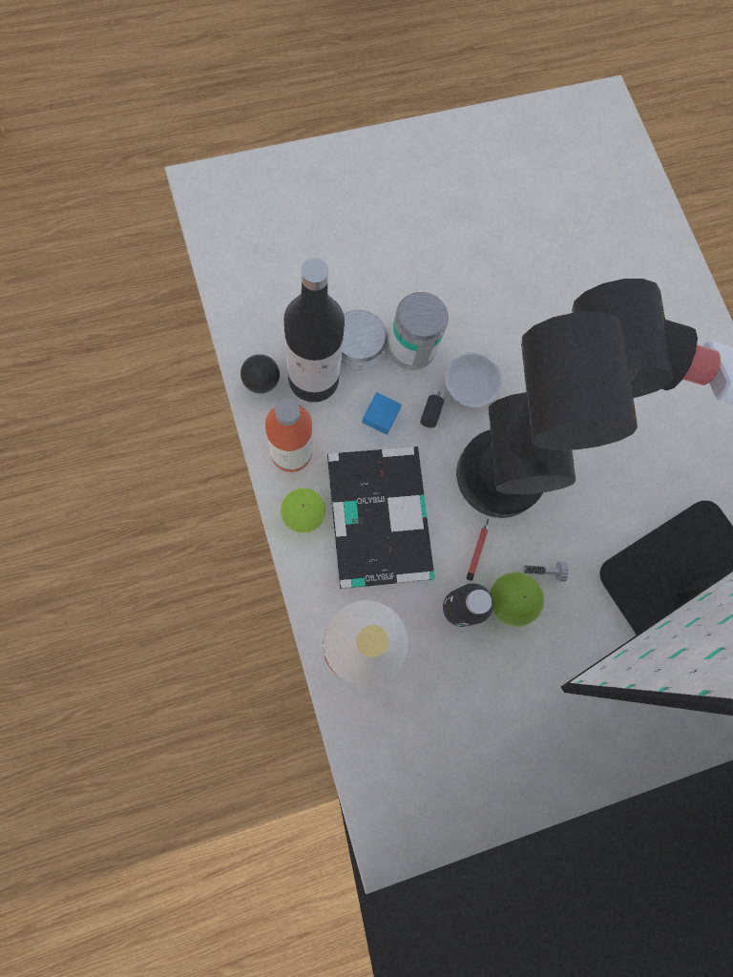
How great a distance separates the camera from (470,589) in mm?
893

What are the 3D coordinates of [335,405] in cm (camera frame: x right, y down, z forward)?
(-4.6, -12.5, 103.5)

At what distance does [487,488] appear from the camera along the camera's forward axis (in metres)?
0.986

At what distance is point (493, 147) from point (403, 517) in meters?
0.662

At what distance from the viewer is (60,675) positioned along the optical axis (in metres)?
1.613

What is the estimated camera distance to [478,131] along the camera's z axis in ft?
3.843

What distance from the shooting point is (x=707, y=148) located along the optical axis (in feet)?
6.941

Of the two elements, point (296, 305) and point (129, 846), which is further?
point (129, 846)

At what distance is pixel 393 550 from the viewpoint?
0.975 m

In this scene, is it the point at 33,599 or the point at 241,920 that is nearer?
the point at 241,920

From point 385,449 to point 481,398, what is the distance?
17.2 cm

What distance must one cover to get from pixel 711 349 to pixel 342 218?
60.5 centimetres

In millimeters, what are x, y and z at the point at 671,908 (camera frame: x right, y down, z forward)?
(271, 374, 615)

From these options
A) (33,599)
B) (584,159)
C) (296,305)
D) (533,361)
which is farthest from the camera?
(33,599)

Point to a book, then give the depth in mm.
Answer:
(380,517), 985 mm

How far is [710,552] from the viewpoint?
1.015 m

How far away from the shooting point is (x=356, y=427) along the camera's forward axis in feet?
3.375

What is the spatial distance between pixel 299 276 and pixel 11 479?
1.045m
